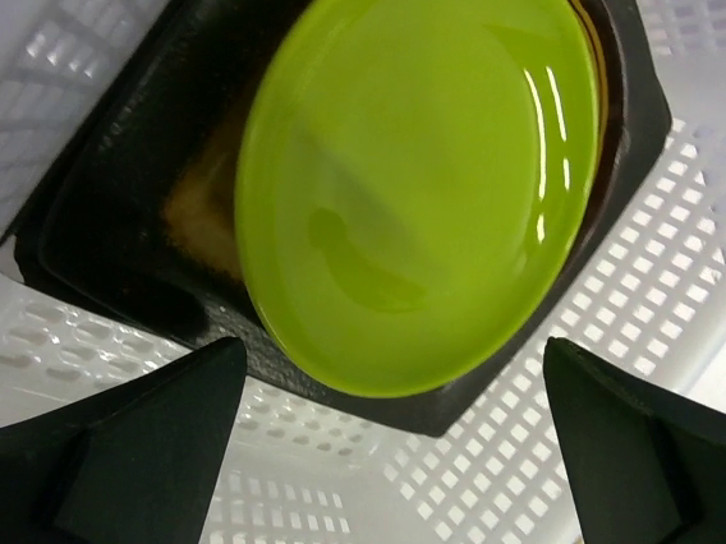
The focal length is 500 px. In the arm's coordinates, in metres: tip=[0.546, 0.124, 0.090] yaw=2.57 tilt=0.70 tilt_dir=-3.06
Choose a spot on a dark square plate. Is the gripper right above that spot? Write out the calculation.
Dark square plate: at (115, 222)
Spot straight below the gripper: (363, 321)
Offset right in the picture ~ -0.060 m
Offset up in the picture ~ 0.040 m
Picture right, in the arm's axes = (cos(yaw), sin(yaw)) = (cos(2.57), sin(2.57)) = (-0.841, 0.541)
Picture up, in the arm's axes = (-sin(yaw), cos(yaw)) = (-0.541, -0.841)
Move = offset right * picture right + offset up * picture up = -0.060 * (-0.841, 0.541) + 0.040 * (-0.541, -0.841) = (0.029, -0.066) m
Goal = tip + move = (0.546, 0.124) + (0.029, -0.066) = (0.575, 0.058) m
Distance to move = sqrt(0.029**2 + (-0.066)**2) = 0.072 m
Lined up (within 0.02 m)? 0.072 >= 0.02, so no
